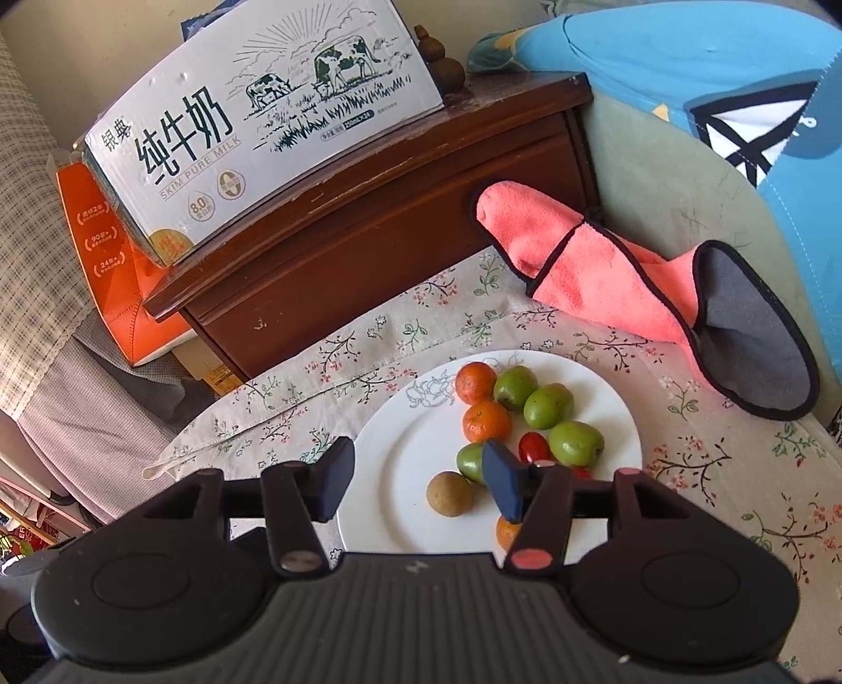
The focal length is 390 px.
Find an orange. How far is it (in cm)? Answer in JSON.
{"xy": [483, 421], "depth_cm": 24.9}
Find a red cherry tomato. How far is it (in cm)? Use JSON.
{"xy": [533, 447], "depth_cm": 23.0}
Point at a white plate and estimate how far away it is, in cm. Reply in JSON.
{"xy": [413, 438], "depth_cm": 29.4}
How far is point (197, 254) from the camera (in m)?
0.35
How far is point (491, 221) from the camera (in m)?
0.34
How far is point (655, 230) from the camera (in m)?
0.30
